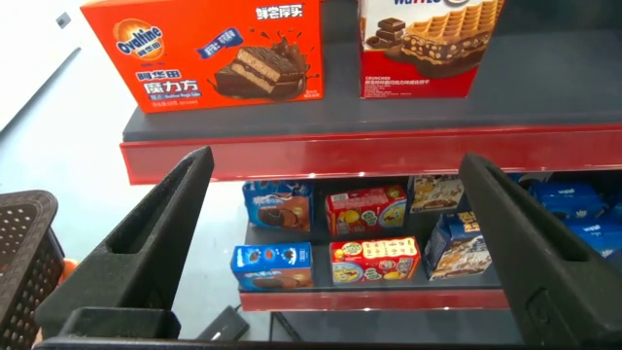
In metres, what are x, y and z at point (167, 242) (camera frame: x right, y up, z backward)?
(-0.040, -0.018, -0.089)

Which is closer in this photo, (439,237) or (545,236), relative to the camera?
(545,236)

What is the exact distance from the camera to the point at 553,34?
1.123ft

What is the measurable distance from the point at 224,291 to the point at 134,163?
2.956ft

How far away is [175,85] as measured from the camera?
26.4 cm

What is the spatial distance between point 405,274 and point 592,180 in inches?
14.46

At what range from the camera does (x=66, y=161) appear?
5.009 feet

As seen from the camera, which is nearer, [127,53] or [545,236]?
[545,236]

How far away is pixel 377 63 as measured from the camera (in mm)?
256

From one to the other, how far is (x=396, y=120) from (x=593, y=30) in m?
0.278

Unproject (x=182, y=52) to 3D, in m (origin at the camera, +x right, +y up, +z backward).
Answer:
(-0.098, 0.097, -0.243)

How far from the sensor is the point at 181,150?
272 mm

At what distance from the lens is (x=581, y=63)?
307mm

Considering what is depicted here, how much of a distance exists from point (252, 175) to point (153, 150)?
0.086 metres

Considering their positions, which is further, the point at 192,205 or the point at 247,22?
the point at 247,22

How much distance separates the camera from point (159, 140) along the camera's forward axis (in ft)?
0.892

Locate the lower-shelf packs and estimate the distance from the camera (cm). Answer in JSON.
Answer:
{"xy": [367, 210], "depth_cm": 57.9}

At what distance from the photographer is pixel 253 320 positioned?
0.973 m
